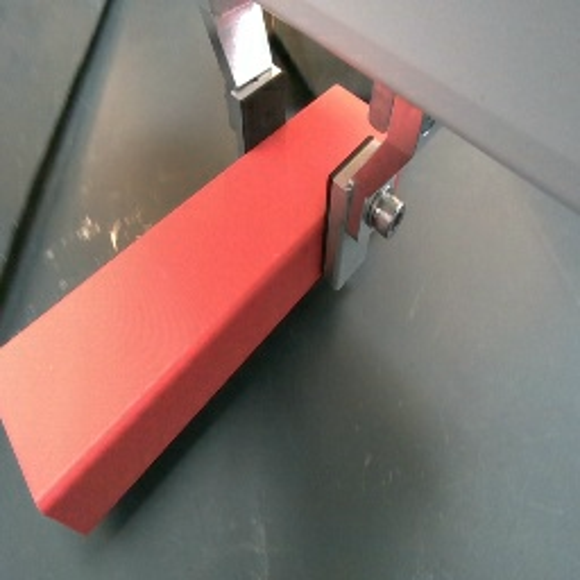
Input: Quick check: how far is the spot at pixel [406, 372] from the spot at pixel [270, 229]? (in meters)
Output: about 0.067 meters
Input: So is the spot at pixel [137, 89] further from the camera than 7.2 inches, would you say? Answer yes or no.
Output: yes
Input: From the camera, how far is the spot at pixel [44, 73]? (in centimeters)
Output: about 20.1 centimeters
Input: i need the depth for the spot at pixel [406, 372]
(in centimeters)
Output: about 13.7 centimeters
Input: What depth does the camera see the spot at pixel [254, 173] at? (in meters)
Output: about 0.146 meters
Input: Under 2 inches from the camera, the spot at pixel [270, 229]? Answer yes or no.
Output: no
